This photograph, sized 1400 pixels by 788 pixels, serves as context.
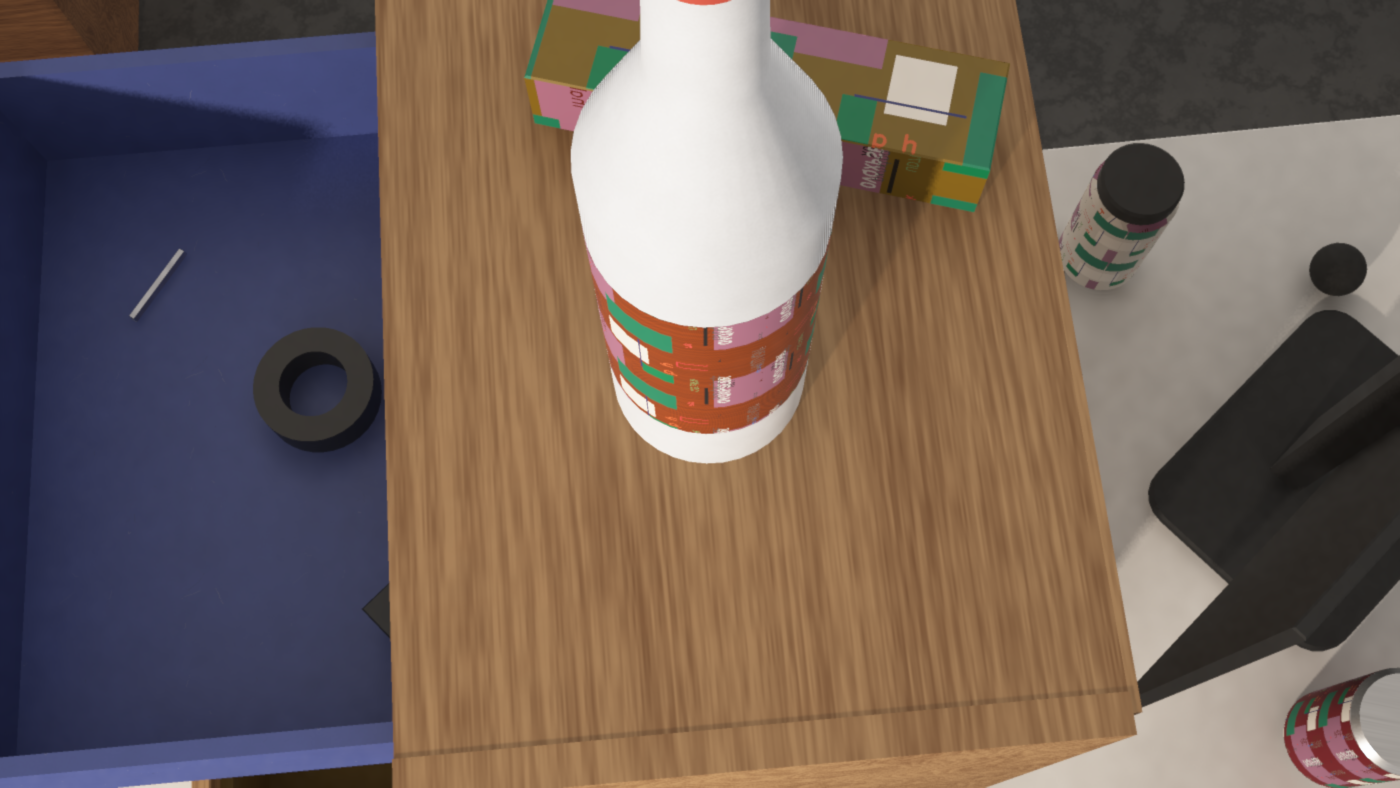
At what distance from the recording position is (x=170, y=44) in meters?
2.22

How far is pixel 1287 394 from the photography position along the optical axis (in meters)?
1.10

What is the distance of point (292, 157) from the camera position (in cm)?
75.5

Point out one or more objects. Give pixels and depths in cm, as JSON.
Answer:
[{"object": "ball", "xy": [1338, 269], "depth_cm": 109.7}, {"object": "can", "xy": [1348, 732], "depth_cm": 92.1}]

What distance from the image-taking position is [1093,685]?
55.5 centimetres

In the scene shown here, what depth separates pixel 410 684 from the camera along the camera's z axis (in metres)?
0.56

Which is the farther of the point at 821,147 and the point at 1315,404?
the point at 1315,404

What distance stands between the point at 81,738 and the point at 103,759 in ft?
0.30

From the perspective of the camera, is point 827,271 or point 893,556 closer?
point 893,556

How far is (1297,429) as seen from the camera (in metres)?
1.09

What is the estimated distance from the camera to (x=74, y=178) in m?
0.75

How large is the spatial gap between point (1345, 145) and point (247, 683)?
3.030 feet

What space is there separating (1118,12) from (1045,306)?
177.0 centimetres

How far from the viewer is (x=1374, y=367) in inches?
43.37

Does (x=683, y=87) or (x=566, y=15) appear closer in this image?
(x=683, y=87)

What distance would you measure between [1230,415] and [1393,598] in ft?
0.55

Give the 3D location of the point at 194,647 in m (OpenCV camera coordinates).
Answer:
(-0.229, 0.115, 0.679)

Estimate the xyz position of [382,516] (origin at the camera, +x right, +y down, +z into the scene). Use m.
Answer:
(-0.148, 0.057, 0.697)
